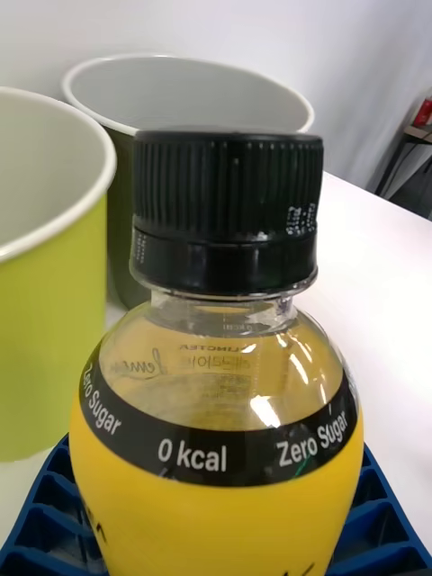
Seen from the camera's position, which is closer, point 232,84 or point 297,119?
point 297,119

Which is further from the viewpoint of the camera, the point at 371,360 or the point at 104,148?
the point at 371,360

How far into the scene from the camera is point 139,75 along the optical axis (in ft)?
1.13

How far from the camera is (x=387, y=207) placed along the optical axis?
665 millimetres

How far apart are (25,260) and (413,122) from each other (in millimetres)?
1735

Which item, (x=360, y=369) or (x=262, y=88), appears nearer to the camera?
(x=262, y=88)

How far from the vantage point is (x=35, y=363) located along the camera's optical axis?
21.4 centimetres

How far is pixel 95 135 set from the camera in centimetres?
22.4

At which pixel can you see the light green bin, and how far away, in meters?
[46,288], 0.177 meters

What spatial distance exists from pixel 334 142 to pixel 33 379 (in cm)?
88.4

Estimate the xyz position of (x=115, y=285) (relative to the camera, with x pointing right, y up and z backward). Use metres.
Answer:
(-0.115, 0.005, -0.410)

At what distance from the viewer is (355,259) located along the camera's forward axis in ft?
1.78

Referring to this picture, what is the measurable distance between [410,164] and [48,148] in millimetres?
1821

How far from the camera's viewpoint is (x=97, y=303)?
0.823 ft

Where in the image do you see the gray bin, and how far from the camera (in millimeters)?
(193,94), 375 millimeters

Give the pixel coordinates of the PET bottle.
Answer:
(217, 414)

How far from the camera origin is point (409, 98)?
1.19m

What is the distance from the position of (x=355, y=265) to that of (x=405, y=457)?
11.02 inches

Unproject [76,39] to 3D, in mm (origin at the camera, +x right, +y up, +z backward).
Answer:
(-118, 215, -300)

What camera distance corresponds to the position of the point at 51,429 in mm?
290
